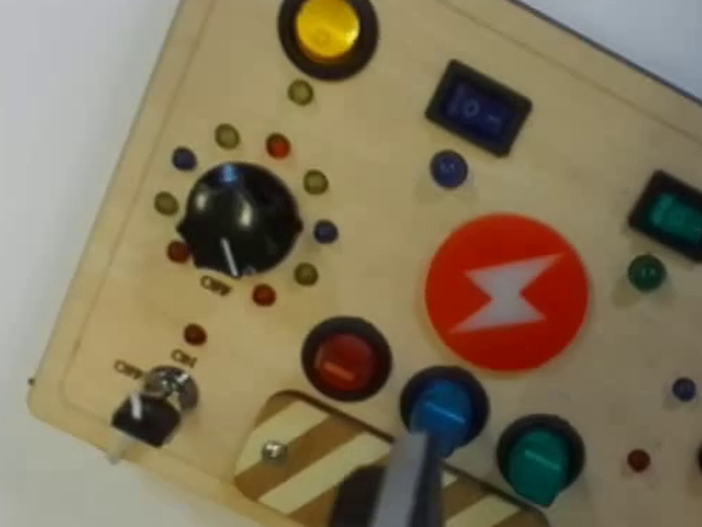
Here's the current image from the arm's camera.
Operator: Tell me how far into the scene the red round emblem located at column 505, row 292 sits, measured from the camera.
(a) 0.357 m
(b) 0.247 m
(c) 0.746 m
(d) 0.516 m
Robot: b
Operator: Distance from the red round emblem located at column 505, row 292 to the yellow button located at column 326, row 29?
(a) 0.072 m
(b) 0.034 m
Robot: a
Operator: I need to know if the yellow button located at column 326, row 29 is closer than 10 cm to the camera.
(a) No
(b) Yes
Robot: a
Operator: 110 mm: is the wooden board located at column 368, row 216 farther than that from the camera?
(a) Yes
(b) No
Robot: a
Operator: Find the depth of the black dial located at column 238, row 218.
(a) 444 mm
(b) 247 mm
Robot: b
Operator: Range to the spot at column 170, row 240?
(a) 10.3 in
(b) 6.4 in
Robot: a
